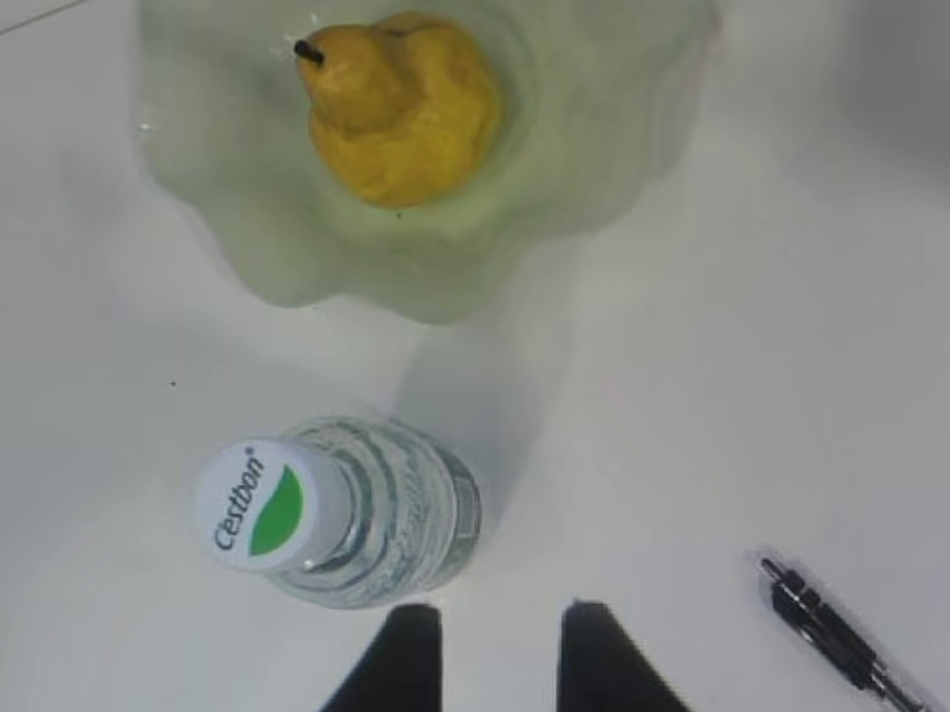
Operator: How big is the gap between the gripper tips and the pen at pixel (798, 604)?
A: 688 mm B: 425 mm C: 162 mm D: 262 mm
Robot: D
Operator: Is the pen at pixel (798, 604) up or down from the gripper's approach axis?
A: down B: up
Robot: A
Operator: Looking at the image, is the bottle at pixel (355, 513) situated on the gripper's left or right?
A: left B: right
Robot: A
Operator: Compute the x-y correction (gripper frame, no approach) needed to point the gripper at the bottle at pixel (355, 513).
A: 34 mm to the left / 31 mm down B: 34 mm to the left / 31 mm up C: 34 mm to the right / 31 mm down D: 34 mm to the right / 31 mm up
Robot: A
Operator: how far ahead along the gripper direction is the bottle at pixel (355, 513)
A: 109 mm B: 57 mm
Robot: A
